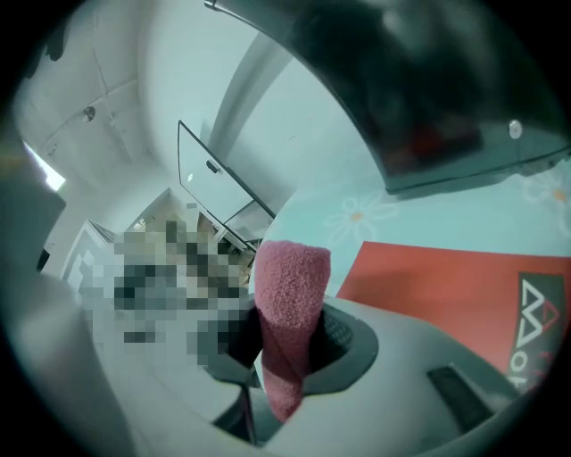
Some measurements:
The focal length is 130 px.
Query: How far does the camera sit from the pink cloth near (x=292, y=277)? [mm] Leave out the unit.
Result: 71
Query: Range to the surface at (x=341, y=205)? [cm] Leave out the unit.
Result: 30.7
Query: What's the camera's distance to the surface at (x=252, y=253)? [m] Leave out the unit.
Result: 2.534
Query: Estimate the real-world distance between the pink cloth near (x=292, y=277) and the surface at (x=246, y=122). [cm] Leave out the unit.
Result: 110.0
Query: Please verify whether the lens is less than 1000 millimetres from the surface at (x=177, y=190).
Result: No.
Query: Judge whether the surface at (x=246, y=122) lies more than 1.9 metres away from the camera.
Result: No.
